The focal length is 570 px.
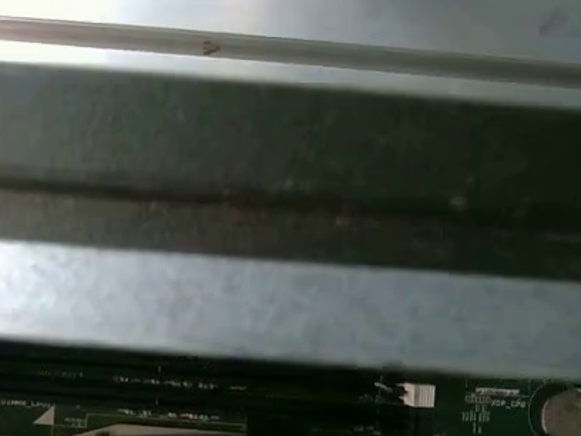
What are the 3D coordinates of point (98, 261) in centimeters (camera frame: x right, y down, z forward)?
(-1.3, 0.3, 3.7)

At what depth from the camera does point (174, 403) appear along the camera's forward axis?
0.585ft

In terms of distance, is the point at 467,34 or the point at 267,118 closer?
the point at 267,118

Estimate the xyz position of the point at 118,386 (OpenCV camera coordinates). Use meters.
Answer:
(-0.055, 0.054, 0.177)

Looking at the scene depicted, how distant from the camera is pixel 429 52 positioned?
0.738ft

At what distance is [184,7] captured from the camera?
218 mm

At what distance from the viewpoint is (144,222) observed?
0.122 feet

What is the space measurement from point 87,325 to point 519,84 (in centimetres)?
22.4

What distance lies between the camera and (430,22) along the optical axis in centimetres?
22.6

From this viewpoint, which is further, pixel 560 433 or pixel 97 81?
pixel 560 433

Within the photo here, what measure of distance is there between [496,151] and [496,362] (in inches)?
0.57

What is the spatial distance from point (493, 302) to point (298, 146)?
0.02m

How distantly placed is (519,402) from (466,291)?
6.84 inches

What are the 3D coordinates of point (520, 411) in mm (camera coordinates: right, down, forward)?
(75, 63, 191)

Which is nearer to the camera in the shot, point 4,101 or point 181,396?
point 4,101

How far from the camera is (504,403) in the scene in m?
0.19

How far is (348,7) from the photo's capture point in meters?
0.22

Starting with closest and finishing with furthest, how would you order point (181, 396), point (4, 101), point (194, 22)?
point (4, 101) < point (181, 396) < point (194, 22)

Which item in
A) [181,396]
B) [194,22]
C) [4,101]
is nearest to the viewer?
[4,101]

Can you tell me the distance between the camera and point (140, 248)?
0.121 feet

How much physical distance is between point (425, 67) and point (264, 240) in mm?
203

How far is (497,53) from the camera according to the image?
0.23 meters

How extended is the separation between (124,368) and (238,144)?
0.16 m
